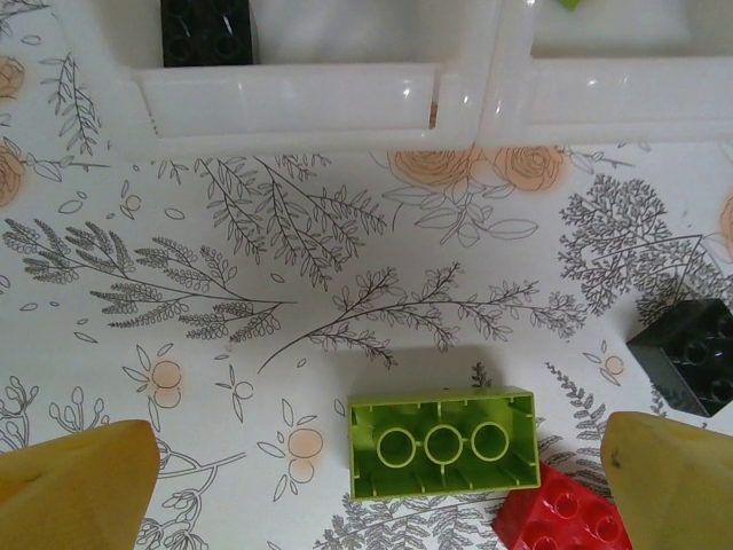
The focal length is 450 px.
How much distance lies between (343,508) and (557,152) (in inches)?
6.51

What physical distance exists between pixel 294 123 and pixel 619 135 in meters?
0.113

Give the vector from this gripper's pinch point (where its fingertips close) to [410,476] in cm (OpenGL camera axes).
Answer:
(1.2, -3.4, -5.9)

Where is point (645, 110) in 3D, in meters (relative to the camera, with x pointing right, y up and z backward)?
(0.094, 0.057, -0.152)

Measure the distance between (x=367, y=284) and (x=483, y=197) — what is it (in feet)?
0.196

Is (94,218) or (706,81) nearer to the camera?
(706,81)

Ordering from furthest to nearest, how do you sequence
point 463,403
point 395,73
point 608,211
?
point 608,211 > point 463,403 > point 395,73

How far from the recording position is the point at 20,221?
0.169m

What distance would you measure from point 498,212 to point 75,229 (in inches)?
6.57

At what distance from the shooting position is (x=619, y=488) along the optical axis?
8.8 centimetres

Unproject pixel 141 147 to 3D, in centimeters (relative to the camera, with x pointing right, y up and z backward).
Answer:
(-7.4, 4.1, -14.3)

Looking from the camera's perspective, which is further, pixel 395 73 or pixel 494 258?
pixel 494 258

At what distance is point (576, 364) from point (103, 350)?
18.3 cm

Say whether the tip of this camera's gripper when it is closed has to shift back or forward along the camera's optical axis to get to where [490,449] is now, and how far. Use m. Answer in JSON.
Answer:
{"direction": "forward", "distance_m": 0.059}

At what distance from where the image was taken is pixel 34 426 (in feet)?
0.529

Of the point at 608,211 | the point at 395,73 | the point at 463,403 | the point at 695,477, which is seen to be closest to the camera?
the point at 695,477

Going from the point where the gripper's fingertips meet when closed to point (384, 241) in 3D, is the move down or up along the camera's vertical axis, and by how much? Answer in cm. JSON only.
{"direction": "up", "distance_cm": 4.8}

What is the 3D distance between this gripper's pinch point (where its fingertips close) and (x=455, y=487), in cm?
7.1

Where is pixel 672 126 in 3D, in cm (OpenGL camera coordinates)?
(10.7, 5.3, -15.6)

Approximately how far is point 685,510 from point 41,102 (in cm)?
23.4

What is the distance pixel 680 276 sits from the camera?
18.4cm

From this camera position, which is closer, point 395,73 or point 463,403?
point 395,73

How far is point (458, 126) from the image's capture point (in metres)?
0.148

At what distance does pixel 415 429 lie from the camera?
0.517ft

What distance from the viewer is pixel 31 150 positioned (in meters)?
0.172

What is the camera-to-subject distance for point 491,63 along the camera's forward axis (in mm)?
134

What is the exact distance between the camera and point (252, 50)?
163 mm
